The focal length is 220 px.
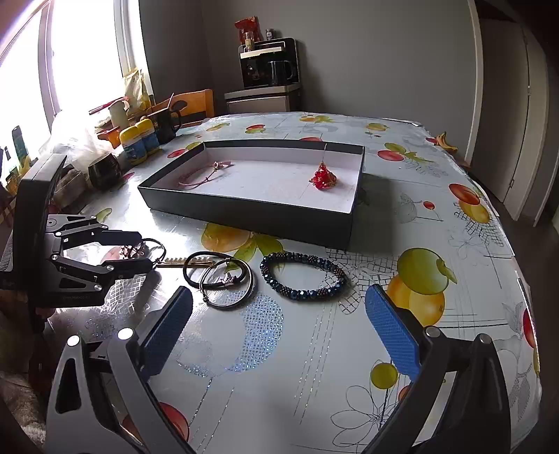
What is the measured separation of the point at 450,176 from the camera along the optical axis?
274 mm

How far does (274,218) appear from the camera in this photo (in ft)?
0.64

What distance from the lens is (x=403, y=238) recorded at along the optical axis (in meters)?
0.19

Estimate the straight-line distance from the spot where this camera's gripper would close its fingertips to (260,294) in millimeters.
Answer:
42

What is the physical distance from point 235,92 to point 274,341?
1311mm

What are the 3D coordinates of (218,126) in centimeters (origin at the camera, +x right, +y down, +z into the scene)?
(-19.3, -34.0, 63.6)

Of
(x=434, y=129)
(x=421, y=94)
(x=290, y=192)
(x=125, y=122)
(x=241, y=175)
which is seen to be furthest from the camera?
(x=434, y=129)

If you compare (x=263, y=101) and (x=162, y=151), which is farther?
(x=263, y=101)

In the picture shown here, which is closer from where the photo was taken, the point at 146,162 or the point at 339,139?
the point at 339,139

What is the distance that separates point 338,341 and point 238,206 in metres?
0.15

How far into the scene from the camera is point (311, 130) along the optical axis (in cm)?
47.9

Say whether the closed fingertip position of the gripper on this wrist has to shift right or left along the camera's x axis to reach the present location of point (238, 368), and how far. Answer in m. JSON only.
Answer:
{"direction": "left", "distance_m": 0.027}

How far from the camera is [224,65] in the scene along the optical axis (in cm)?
124.6

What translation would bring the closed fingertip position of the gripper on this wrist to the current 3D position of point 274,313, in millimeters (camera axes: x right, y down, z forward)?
(-3, 26, 22)

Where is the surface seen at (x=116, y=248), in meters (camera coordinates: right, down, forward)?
(-0.217, 0.025, 0.231)

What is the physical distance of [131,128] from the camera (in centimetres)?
44.0

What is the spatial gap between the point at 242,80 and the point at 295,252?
156.2 centimetres

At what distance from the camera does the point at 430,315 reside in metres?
0.13

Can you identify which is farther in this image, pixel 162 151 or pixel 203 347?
pixel 162 151

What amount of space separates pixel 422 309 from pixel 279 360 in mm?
114

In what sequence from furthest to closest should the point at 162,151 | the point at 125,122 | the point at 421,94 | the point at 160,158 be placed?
the point at 421,94 → the point at 125,122 → the point at 162,151 → the point at 160,158

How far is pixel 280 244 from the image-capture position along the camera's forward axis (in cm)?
20.6

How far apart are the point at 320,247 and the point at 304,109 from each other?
143.5cm

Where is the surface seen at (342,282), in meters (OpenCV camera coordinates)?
(0.051, 0.042, 0.159)

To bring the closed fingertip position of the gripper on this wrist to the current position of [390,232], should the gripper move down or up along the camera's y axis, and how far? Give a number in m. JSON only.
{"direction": "up", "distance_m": 0.033}

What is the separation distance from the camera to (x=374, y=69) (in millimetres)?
983

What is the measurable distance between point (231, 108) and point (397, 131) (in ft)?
3.32
